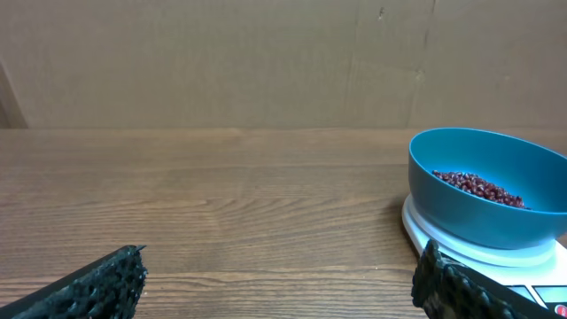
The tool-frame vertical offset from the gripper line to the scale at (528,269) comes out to 14.2 cm down.
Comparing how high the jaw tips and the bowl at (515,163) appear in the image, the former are lower.
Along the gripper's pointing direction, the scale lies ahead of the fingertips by 12.9 cm.
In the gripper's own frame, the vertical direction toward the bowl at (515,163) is down.
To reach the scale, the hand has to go right.
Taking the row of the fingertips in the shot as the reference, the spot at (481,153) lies above it.
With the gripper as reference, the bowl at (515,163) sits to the right.
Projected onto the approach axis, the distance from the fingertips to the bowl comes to 23.8 cm.
